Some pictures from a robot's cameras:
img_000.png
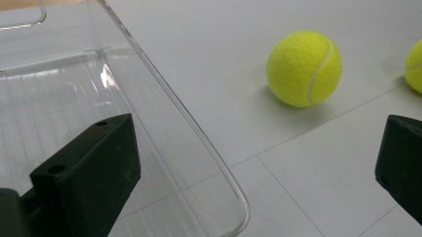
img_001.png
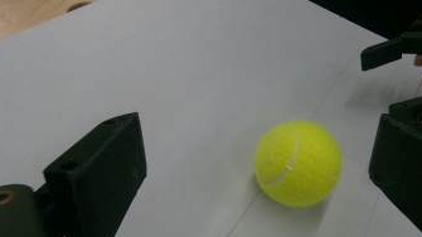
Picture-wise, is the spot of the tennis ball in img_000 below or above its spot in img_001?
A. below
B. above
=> B
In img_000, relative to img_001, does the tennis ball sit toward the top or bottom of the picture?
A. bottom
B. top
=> B
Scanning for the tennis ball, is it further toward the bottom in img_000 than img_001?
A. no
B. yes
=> A
